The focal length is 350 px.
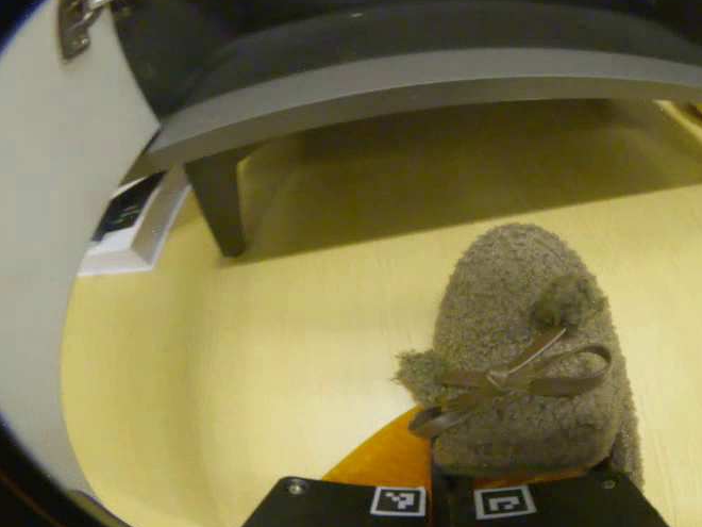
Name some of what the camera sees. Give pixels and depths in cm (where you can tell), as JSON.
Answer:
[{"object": "cabinet", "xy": [441, 79], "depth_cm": 11.0}, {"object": "shoe", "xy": [521, 361]}]

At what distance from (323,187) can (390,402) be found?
7.29 inches

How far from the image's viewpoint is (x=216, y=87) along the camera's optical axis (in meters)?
0.16

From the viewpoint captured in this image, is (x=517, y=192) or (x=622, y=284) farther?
(x=517, y=192)

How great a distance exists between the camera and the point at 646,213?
169mm

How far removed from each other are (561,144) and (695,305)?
18.6 centimetres

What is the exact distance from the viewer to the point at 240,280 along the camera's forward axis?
232mm

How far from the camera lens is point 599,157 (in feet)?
0.69

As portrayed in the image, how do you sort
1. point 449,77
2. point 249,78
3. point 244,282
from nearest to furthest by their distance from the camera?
point 449,77 < point 249,78 < point 244,282

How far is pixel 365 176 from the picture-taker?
0.853 ft

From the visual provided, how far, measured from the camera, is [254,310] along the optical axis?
215 mm

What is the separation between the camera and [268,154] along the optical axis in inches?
12.47

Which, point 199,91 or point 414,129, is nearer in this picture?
point 199,91

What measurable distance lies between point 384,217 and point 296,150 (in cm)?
14.0

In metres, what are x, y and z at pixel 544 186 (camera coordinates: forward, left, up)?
(0.208, -0.136, 0.062)

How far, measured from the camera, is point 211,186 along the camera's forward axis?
0.667 ft

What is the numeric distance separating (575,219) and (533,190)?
1.62 inches

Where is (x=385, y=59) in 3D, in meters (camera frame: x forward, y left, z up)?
(0.133, -0.010, 0.108)
